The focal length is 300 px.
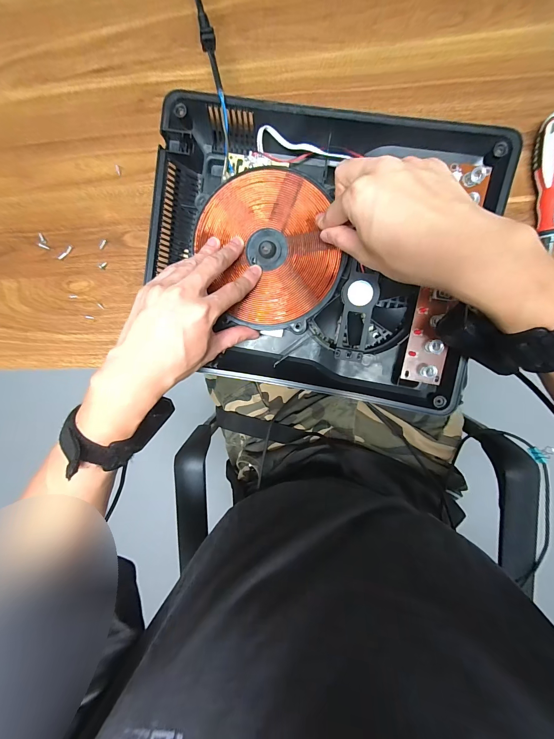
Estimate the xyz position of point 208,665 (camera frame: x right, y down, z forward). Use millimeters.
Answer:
(-46, 200, 203)

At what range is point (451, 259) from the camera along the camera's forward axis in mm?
192

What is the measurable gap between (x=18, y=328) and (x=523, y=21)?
2.241 ft

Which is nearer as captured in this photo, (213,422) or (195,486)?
(195,486)

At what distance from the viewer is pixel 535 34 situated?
1.037 feet

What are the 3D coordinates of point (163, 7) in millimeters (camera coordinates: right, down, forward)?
(-128, -407, 340)

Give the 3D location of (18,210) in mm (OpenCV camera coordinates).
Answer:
(-330, -202, 385)

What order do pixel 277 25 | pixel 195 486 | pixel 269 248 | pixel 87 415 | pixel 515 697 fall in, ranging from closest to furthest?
1. pixel 515 697
2. pixel 87 415
3. pixel 269 248
4. pixel 277 25
5. pixel 195 486

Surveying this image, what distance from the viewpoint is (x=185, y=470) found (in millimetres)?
493

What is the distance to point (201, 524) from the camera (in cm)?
50.4

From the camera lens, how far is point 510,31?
12.54 inches

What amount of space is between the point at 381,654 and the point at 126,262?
17.91 inches

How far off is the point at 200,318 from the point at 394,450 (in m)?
0.412

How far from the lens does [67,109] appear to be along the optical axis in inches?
14.43

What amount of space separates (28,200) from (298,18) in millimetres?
385

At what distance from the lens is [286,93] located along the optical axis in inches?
13.51

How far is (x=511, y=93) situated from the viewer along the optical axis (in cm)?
32.4

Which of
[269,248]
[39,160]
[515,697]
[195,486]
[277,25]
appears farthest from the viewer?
[195,486]

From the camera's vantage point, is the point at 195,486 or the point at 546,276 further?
the point at 195,486

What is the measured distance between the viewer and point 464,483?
20.56 inches

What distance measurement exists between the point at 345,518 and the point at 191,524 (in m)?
0.285

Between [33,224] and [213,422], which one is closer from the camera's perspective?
[33,224]

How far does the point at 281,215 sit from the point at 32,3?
408mm
